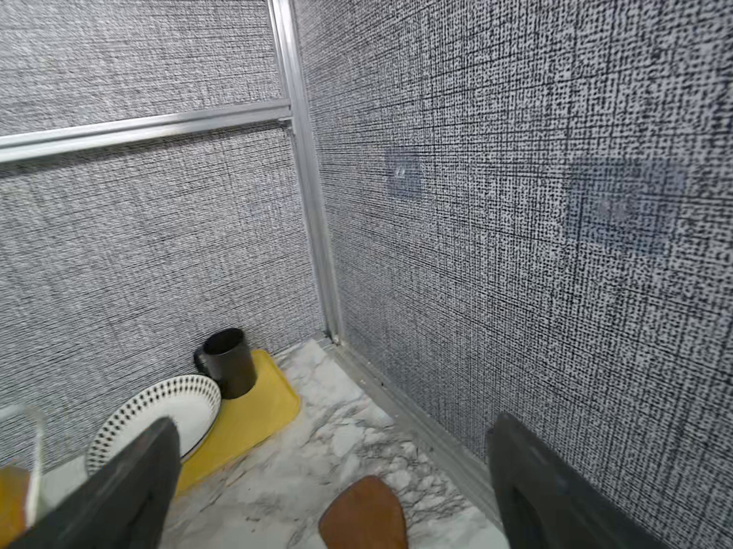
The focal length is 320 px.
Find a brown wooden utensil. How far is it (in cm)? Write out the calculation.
Location: (363, 522)
Opposite edges: (324, 512), (402, 512)
Span in pixels = 402 − 324 = 78 px
Real span ≈ 9.7 cm
Depth = focal length × real span ÷ span in pixels = 320 × 9.7 ÷ 78 = 39.8 cm
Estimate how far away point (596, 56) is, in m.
0.237
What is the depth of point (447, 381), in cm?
50.4
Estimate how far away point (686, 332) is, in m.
0.242
